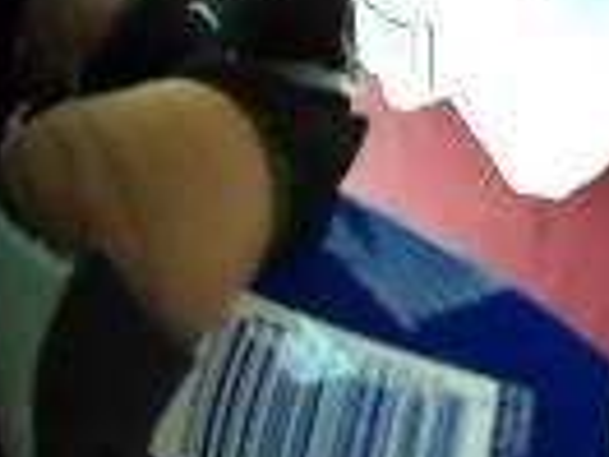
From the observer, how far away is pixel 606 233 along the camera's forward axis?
0.103m

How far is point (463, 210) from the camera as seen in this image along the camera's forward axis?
197 millimetres

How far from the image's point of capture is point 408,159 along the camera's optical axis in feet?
0.801

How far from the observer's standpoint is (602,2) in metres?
0.073

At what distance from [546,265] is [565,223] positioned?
0.028 meters

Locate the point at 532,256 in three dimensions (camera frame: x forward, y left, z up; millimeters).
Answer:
(151, -102, -13)

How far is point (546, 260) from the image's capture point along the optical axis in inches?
5.58

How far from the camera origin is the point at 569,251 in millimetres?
126

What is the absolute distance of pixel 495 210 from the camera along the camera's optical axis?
6.58 inches

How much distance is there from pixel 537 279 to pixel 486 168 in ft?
0.196

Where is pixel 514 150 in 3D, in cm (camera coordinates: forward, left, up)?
(11.7, -7.1, 2.8)

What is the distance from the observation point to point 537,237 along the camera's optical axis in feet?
0.470

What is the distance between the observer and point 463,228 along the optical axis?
0.205 metres

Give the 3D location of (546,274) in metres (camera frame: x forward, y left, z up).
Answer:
(0.145, -0.107, -0.022)
